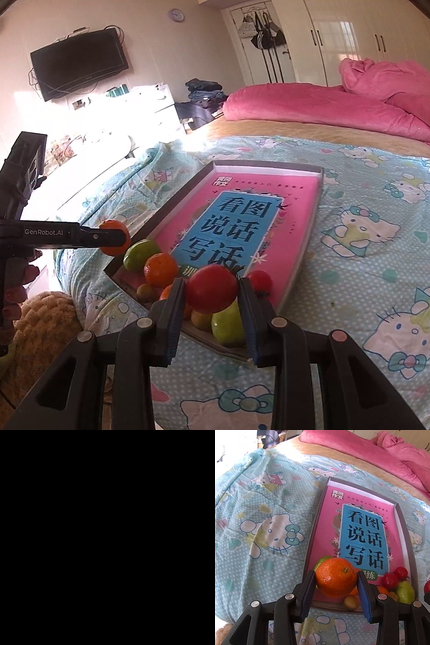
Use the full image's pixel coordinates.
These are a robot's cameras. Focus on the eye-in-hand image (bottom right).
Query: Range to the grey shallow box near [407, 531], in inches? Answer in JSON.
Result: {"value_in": 10}
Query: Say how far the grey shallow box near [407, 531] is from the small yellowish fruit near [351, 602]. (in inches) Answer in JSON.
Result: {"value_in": 9}
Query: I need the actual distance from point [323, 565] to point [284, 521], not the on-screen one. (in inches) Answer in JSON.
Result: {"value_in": 6}
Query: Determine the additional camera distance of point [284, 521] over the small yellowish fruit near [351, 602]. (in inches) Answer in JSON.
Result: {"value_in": 3}
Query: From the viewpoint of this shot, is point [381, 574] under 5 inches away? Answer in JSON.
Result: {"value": false}
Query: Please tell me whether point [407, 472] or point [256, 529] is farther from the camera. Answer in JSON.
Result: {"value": "point [407, 472]"}
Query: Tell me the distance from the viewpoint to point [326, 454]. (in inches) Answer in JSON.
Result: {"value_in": 18}
